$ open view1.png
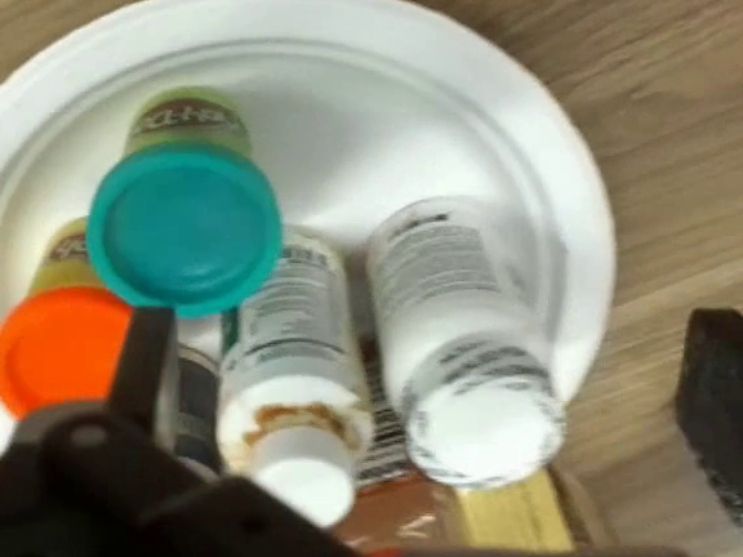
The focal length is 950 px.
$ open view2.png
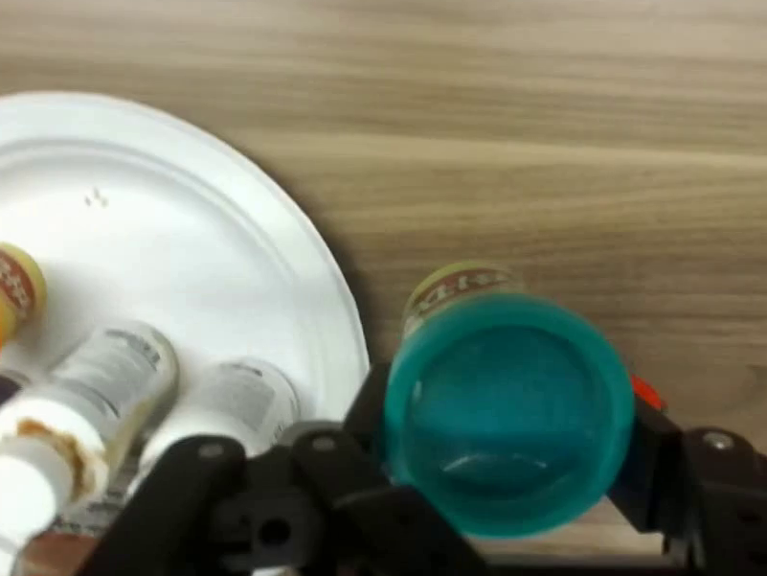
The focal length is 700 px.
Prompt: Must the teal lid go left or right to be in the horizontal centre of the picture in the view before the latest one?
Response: right

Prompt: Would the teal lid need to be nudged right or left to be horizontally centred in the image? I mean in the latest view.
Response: left

